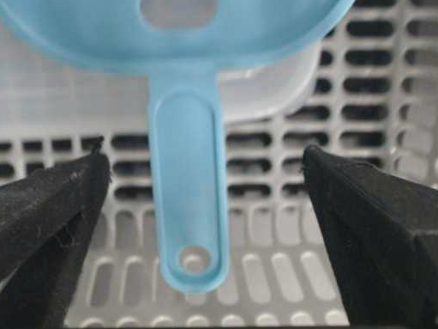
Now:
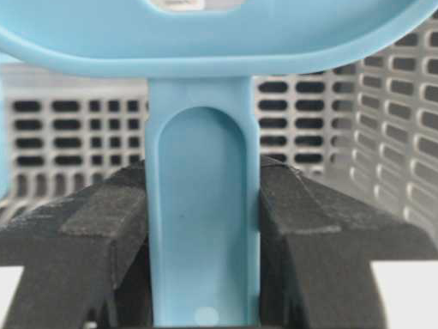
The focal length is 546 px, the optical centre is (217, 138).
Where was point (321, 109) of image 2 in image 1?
[380, 117]
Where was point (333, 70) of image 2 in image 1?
[406, 57]
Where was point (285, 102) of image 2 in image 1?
[323, 107]
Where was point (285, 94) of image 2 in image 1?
[326, 97]
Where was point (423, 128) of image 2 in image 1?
out of view
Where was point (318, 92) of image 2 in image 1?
[378, 91]
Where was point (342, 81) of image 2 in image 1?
[419, 74]
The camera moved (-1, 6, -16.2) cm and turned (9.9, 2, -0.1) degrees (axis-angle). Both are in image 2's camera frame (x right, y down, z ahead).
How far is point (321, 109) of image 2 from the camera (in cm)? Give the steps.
Match in image 1: (380, 117)
Lens distortion: small
Corrected for the turn = (380, 117) rotated by (-9.9, -2, 0.1) degrees = (361, 212)
Parallax in y = 212 - 109 = 103 px
Pixels from centre = 212 - 138 = 74 px
Depth = (focal length × move down - pixels from centre × move ahead) / parallax = (546 × 6 - 74 × (-16.2)) / 103 = (3276 - (-1198.8)) / 103 = 4474.8 / 103 = 43.4 cm
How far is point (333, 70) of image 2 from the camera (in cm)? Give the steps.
Match in image 1: (406, 57)
Lens distortion: small
Corrected for the turn = (406, 57) rotated by (-9.9, -2, 0.1) degrees = (383, 153)
Parallax in y = 153 - 70 = 83 px
Pixels from centre = 153 - 138 = 15 px
Depth = (focal length × move down - pixels from centre × move ahead) / parallax = (546 × 6 - 15 × (-16.2)) / 83 = (3276 - (-243)) / 83 = 3519 / 83 = 42.4 cm
